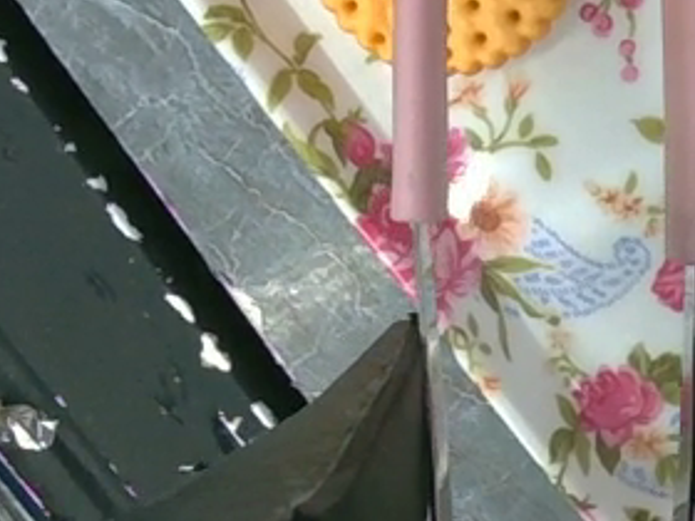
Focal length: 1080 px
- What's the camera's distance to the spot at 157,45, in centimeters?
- Estimated at 21.6 cm.
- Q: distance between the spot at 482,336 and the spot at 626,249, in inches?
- Approximately 1.3 in.
